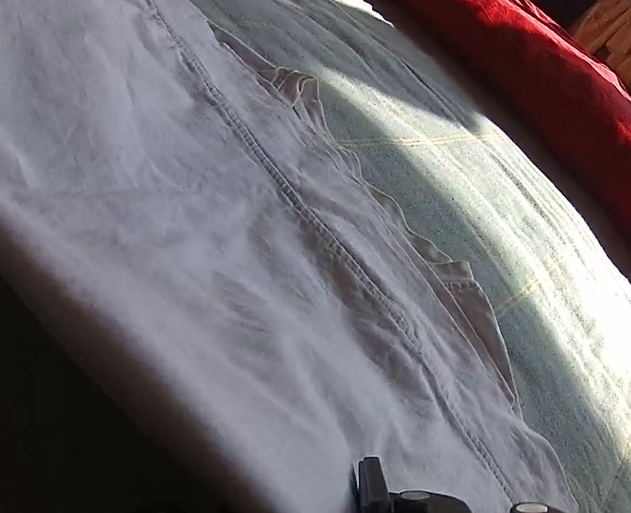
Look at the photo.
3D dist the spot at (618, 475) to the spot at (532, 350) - 12.3 cm.
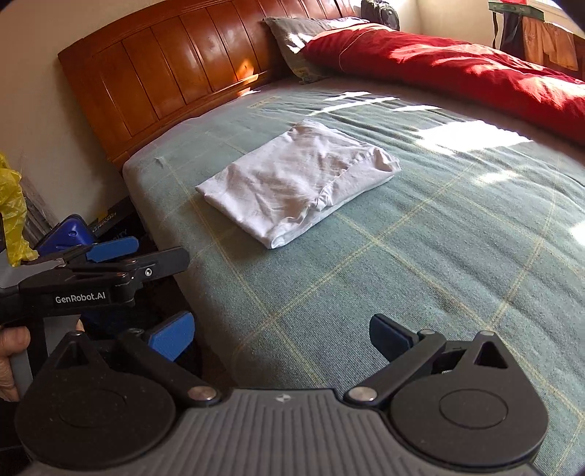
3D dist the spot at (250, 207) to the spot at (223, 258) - 8.3 cm.
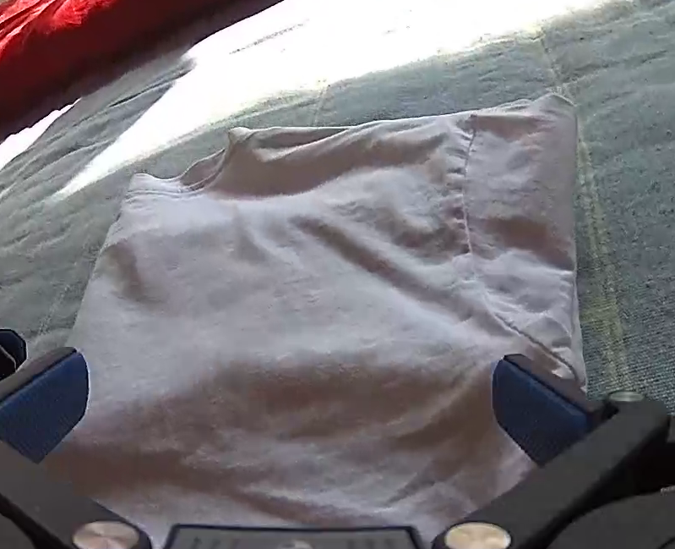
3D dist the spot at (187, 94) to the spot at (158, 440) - 39.4 cm.
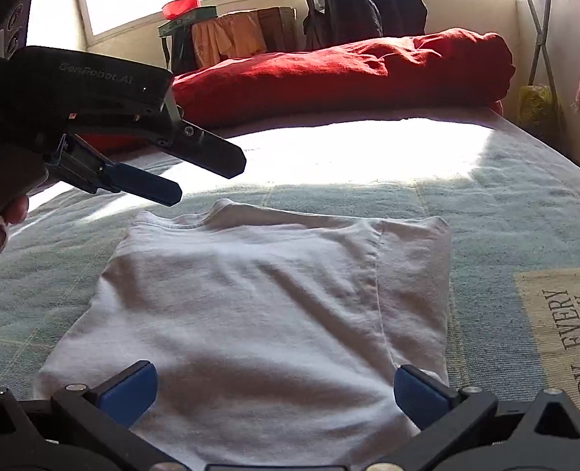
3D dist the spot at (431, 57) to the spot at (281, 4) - 176.7 cm.
